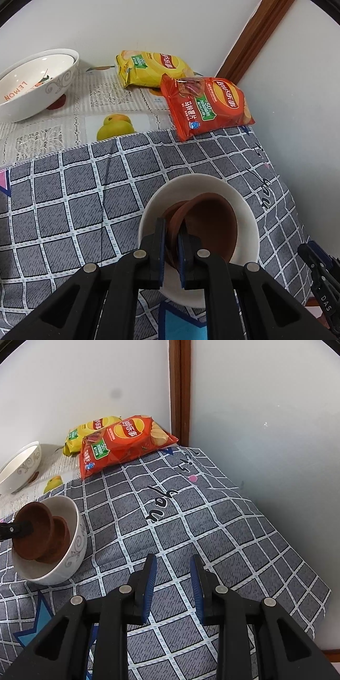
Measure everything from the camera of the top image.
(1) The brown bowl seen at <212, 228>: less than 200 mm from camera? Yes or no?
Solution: yes
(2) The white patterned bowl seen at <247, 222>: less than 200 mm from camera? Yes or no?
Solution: yes
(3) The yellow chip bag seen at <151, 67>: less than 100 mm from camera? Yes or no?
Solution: no
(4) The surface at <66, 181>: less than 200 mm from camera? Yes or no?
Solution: yes
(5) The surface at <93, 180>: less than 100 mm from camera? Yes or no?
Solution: no
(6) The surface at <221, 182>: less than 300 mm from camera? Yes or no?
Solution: yes
